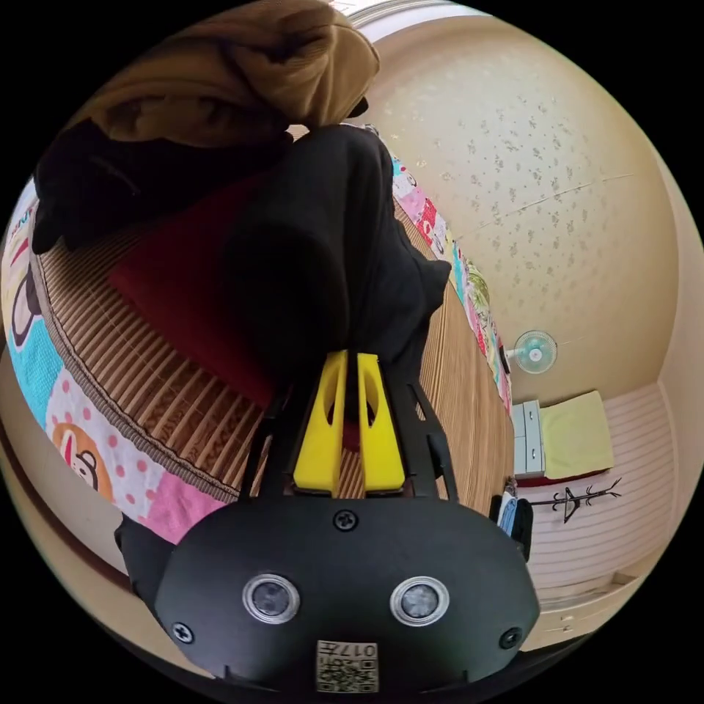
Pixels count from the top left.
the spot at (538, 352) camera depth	148.9 cm
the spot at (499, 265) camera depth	144.1 cm
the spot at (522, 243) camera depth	121.4 cm
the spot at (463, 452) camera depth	56.6 cm
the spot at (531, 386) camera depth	220.0 cm
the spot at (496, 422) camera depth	103.1 cm
